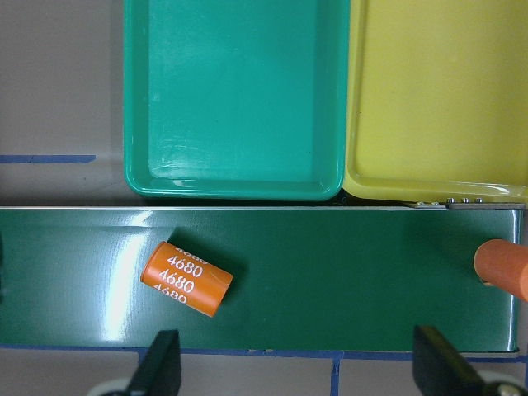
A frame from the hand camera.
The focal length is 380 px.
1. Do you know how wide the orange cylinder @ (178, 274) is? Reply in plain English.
About 1.8 in.
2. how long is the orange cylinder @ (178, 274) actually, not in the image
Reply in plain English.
My estimate is 3.2 in.
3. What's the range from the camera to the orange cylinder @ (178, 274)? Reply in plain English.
14.8 in or so.
